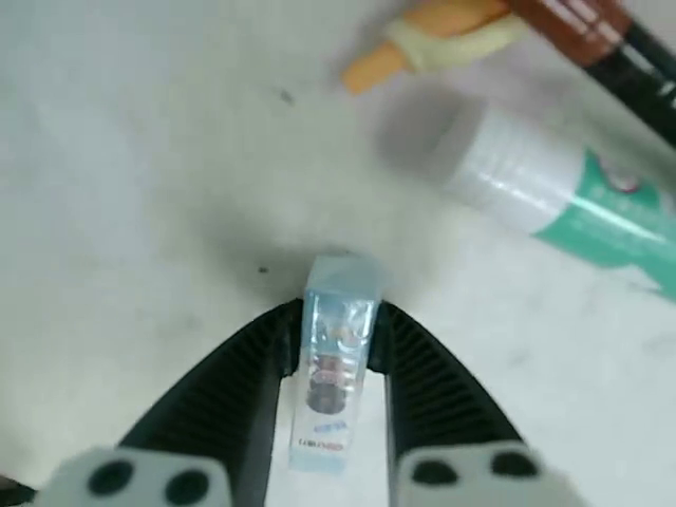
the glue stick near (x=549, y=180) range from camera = 0.090 metres
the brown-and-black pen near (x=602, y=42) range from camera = 0.083 metres
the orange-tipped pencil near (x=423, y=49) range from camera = 0.090 metres
